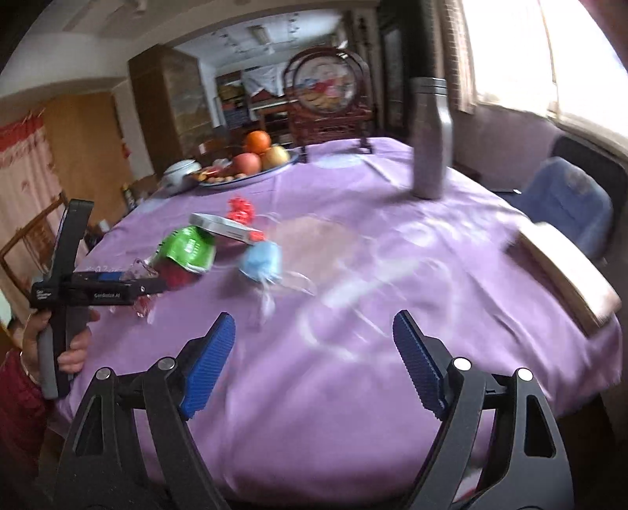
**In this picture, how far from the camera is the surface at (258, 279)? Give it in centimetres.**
Depth: 24.4 centimetres.

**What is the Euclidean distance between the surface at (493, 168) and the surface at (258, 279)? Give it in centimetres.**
Approximately 138.7 centimetres.

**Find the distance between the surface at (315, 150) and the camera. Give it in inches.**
About 30.4 inches.

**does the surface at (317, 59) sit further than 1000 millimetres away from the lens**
No

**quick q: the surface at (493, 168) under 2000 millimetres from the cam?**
Yes

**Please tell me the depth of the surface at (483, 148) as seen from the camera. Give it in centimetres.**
That's 104.6 centimetres.

